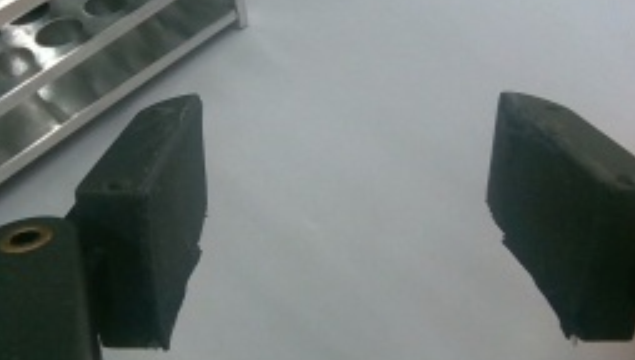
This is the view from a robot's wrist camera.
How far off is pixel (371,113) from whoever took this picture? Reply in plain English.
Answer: The z-distance from the camera to pixel (371,113) is 0.239 meters.
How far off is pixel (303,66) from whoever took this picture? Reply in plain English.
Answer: The z-distance from the camera to pixel (303,66) is 0.259 meters.
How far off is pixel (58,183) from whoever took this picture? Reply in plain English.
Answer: The z-distance from the camera to pixel (58,183) is 0.221 meters.
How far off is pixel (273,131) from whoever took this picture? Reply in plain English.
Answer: The z-distance from the camera to pixel (273,131) is 0.235 meters.
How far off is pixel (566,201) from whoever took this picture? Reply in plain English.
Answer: The z-distance from the camera to pixel (566,201) is 0.083 meters.
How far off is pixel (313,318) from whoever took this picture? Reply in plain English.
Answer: The z-distance from the camera to pixel (313,318) is 0.185 meters.
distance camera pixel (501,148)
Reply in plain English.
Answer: Looking through the camera, pixel (501,148) is about 0.101 meters away.
